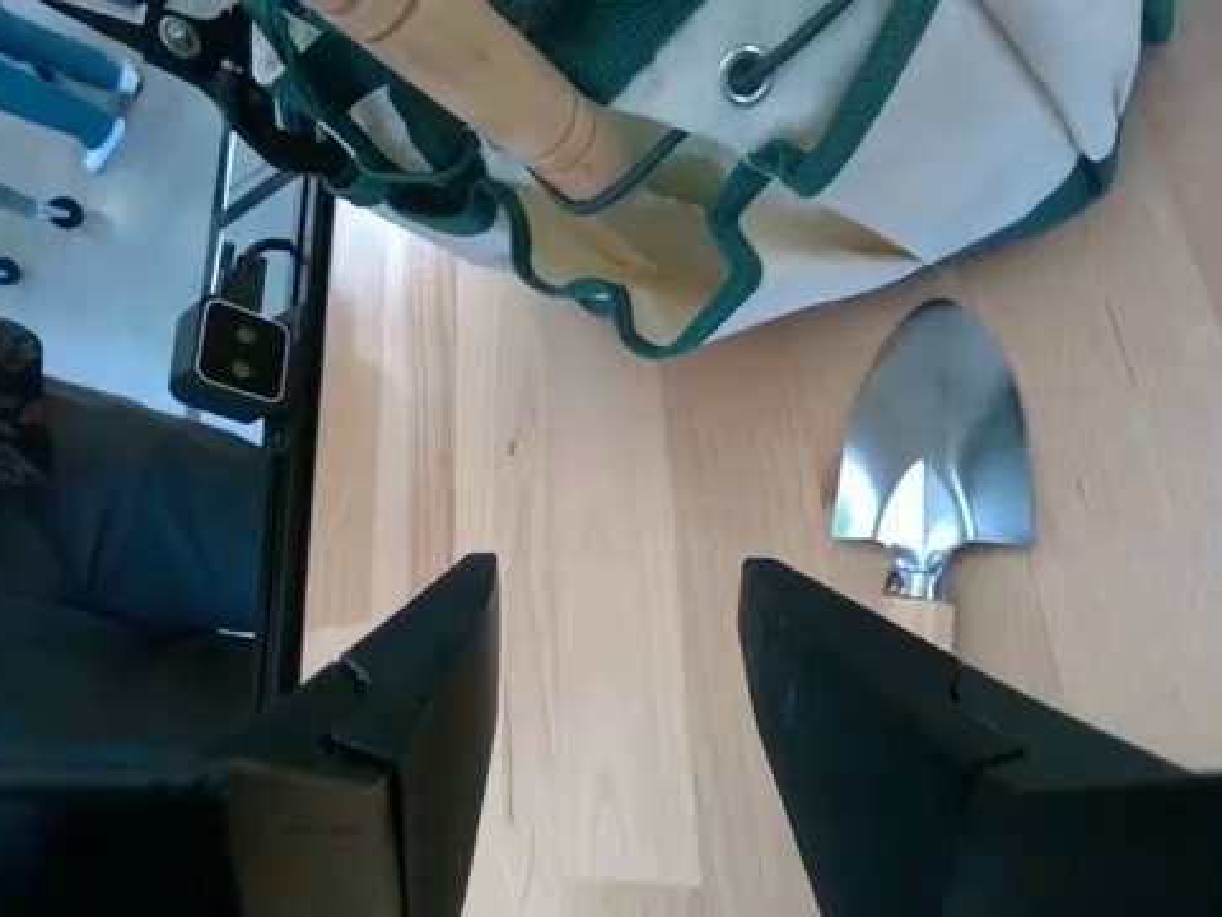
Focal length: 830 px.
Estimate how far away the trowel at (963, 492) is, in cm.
20.8
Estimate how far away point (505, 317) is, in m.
0.329
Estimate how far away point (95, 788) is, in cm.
3.4
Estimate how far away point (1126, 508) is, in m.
0.185
